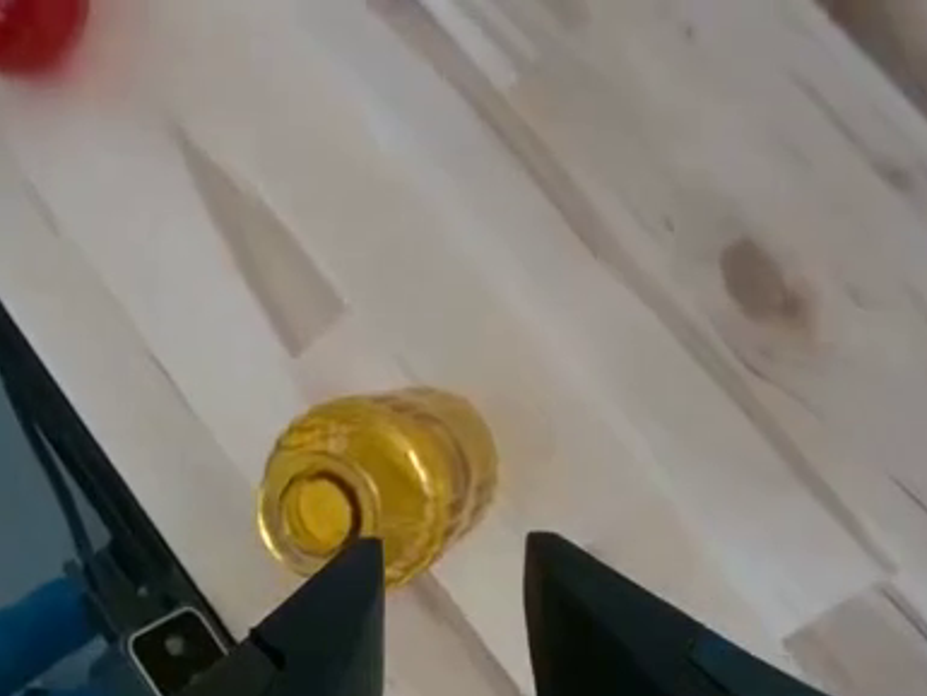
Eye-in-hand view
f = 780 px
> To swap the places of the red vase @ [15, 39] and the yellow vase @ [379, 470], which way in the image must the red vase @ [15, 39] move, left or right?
right
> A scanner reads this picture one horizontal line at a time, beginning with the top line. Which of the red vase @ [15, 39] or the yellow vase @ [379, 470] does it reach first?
the red vase
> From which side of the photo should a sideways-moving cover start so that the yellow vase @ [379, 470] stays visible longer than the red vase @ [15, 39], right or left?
left
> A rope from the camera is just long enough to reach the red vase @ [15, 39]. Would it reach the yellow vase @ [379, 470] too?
yes
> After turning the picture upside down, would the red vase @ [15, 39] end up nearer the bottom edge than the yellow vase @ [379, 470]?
yes
